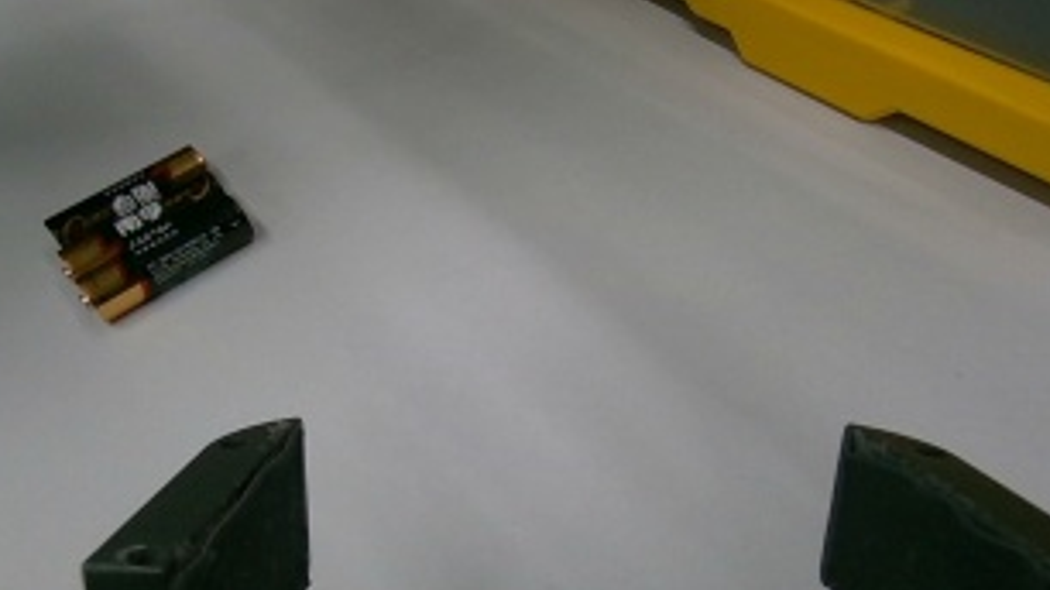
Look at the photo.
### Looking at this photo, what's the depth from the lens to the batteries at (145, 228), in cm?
21.6cm.

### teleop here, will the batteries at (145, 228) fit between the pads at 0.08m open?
Yep.

